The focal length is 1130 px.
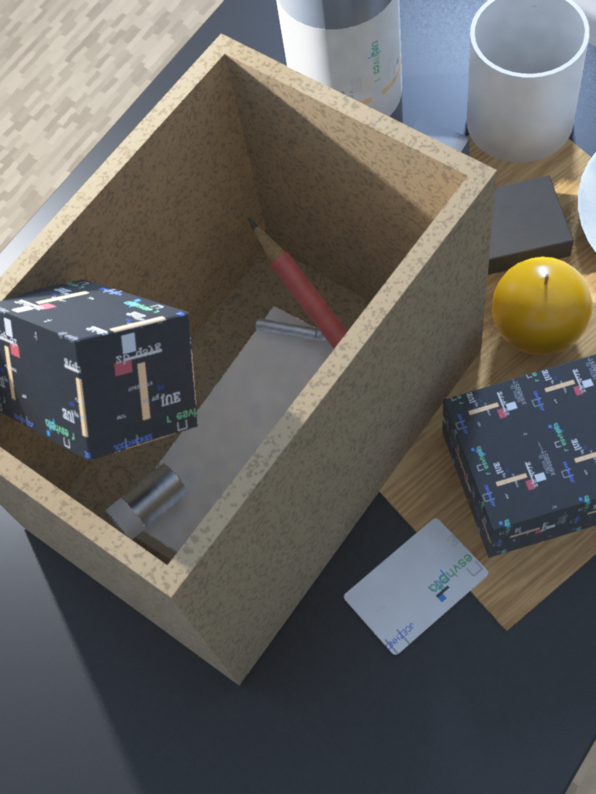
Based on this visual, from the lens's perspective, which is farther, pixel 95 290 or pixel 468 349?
pixel 468 349

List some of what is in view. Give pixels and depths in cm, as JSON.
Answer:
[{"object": "marker", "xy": [301, 288], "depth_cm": 77.2}, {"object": "battery", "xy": [147, 501], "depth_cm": 73.5}]

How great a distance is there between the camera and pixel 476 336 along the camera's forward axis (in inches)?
31.66

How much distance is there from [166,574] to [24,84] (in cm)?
168.7

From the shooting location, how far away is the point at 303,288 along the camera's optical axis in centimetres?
77.2

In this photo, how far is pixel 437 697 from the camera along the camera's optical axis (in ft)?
2.416

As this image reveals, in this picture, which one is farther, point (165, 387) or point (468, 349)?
point (468, 349)

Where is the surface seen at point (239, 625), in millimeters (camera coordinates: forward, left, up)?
(678, 35, -137)

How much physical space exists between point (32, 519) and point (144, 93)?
0.439m

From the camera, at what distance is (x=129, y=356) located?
57.8 centimetres

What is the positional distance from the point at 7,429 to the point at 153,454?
5.51 inches

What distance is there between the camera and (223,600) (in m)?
0.626

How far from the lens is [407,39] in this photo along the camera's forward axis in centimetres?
97.6

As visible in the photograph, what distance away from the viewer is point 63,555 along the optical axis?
79.6 cm

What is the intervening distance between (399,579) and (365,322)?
233mm

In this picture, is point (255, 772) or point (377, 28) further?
point (377, 28)

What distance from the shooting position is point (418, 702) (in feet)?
2.416

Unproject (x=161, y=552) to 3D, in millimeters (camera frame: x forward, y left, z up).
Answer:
(788, 96, -109)
